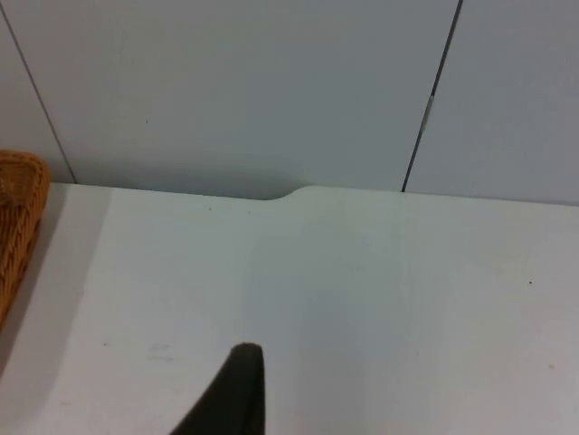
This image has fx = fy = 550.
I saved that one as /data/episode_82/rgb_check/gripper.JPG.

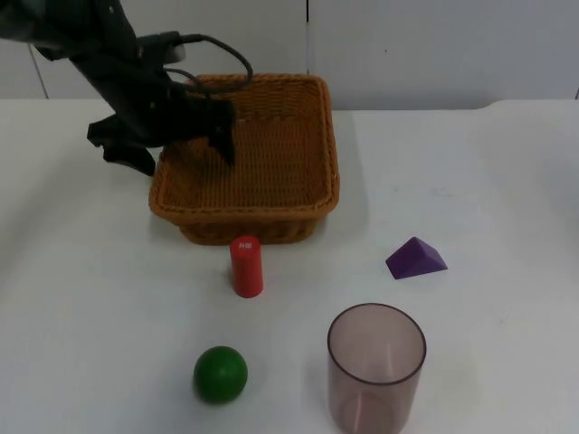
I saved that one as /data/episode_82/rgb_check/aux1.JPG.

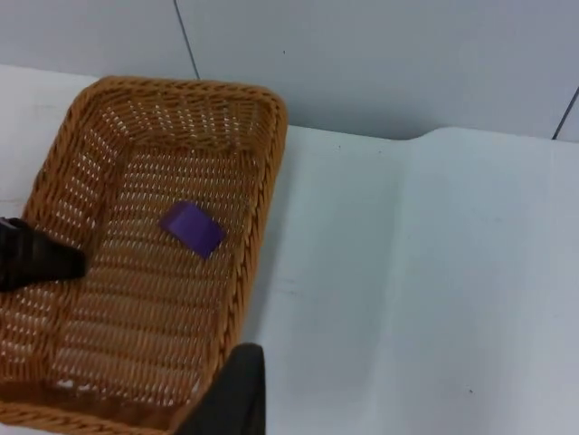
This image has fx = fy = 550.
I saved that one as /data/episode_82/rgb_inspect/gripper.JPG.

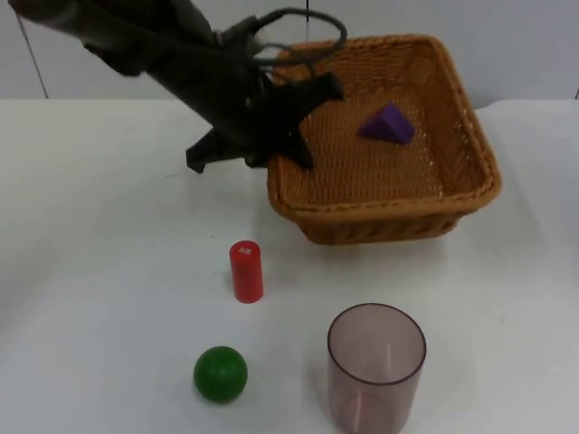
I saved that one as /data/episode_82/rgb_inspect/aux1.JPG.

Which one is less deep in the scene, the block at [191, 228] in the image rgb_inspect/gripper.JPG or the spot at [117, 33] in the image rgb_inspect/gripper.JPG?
The block at [191, 228] in the image rgb_inspect/gripper.JPG, I think.
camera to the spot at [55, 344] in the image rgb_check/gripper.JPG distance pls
About 53.0 cm.
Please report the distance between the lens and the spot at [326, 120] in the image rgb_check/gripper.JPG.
Somewhere near 57.1 cm.
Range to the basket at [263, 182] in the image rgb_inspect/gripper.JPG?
50.8 cm.
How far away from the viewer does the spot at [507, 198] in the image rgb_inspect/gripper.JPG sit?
56.6 cm or so.
